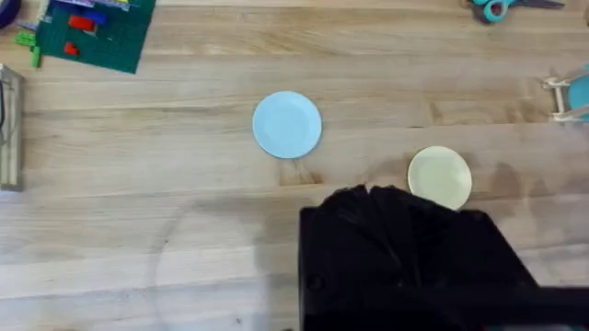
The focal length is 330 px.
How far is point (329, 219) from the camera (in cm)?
15.8
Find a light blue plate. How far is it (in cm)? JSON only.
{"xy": [287, 116], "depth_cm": 56.0}
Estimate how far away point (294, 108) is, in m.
0.563
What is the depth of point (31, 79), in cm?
52.3
